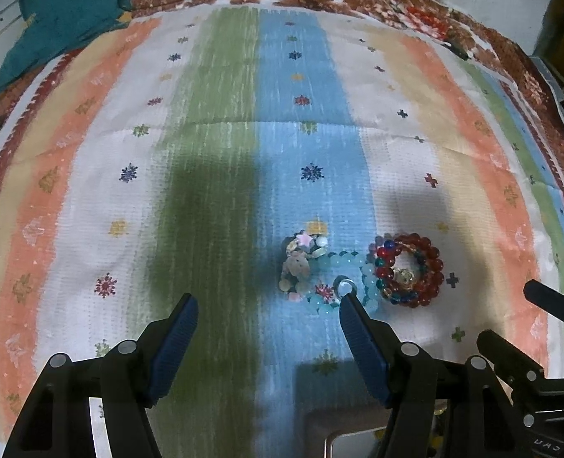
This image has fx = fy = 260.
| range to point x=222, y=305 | 19.0 cm |
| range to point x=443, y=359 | 18.8 cm |
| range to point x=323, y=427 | 15.3 cm |
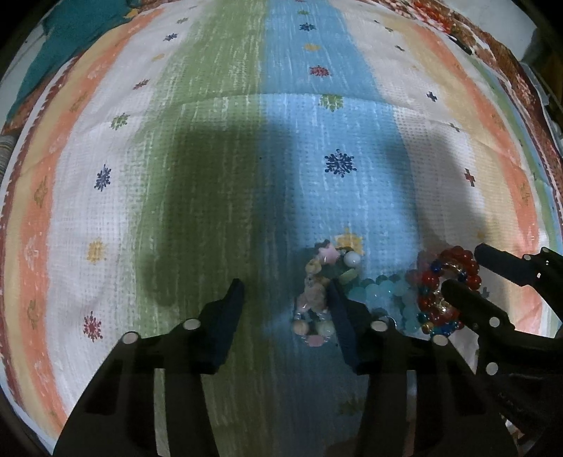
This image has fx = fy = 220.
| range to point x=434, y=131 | 15.8 cm |
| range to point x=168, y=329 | 10.9 cm |
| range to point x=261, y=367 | 11.0 cm |
